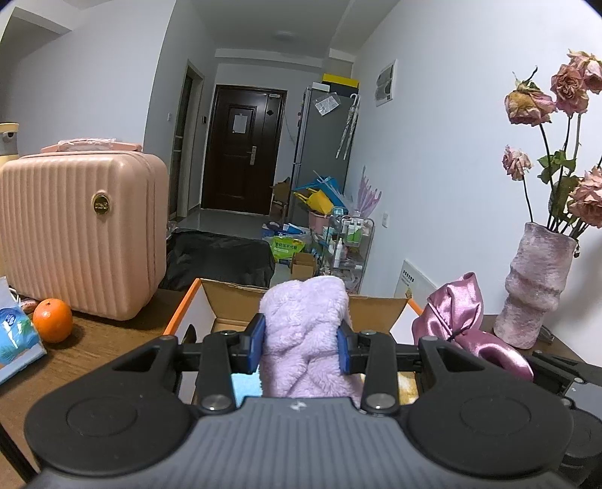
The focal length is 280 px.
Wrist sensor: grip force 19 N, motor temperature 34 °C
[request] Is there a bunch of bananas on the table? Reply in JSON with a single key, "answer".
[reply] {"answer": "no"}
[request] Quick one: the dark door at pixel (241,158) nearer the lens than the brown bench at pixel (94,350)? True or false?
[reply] false
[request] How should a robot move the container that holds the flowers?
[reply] Grip it firmly around the body and keep it upright, moving slowly so it doesn't tip.
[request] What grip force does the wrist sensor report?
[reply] 19 N
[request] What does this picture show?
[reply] A black gripper holds a fluffy lilac cloth in front of an open cardboard box on a wooden table, with a pink ribbed case, an orange fruit and a vase of flowers around it, and a dark door at the back of the room.
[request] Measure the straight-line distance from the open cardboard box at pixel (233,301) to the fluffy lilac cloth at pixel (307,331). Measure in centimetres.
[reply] roughly 28.3 cm
